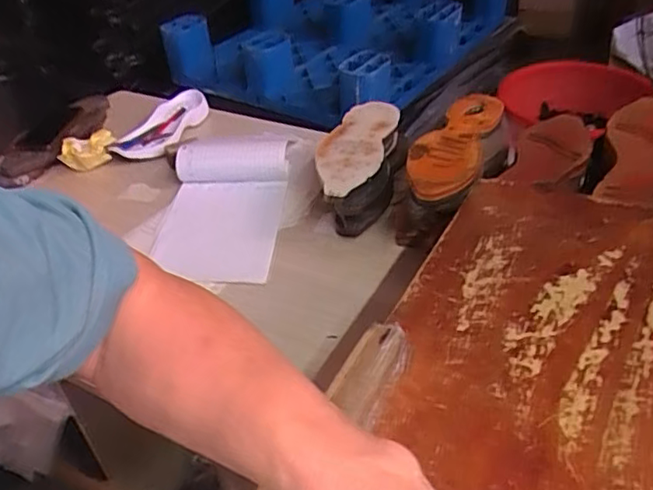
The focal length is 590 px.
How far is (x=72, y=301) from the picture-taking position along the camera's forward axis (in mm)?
308

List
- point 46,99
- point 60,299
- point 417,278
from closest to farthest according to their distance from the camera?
1. point 60,299
2. point 417,278
3. point 46,99

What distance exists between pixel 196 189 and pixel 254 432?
0.844 metres

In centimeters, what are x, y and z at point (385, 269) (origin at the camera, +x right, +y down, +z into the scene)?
(9.0, 3.8, 91.1)

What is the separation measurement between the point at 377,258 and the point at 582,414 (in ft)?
1.661

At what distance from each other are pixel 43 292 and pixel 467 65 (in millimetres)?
1630

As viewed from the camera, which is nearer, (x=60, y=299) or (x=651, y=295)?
(x=60, y=299)

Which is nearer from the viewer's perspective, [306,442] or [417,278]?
[306,442]

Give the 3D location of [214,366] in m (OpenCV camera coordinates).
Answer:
(-0.058, 0.064, 0.310)

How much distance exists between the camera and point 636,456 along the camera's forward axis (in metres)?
0.415

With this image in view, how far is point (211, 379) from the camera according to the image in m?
0.305

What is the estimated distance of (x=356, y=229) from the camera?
0.902m

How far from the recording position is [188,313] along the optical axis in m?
0.341

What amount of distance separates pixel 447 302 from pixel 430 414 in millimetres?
123

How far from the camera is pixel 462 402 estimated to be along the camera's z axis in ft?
1.515

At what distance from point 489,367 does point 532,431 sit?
6.2 centimetres

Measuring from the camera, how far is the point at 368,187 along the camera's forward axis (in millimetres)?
887

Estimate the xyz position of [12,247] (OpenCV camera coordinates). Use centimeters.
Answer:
(-15.0, 0.1, 28.4)

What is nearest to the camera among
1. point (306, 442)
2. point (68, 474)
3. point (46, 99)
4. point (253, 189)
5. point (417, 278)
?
point (306, 442)

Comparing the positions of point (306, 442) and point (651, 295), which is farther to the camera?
point (651, 295)

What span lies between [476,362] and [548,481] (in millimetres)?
109

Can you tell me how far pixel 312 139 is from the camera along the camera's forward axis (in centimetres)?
116.4

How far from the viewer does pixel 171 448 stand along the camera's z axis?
1.224 m
